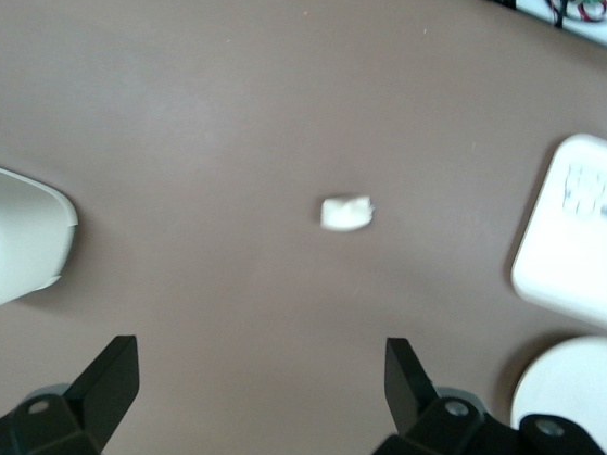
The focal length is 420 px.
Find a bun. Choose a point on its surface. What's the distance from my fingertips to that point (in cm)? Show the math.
Where the fingertips would meet: pixel (261, 362), depth ≈ 16.4 cm
Bun: pixel (345, 213), depth ≈ 52.3 cm
Ahead = object depth − fingertip depth = 52.3 − 16.4 = 35.9 cm
Right of the fingertips ≈ 8.2 cm
Down from the fingertips ≈ -5.0 cm
Total distance = √(ahead² + right² + down²) = √(35.9² + 8.2² + (-5.0)²) = 37.2 cm
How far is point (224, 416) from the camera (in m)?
0.56
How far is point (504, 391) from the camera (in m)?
0.57
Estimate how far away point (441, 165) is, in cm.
54.7
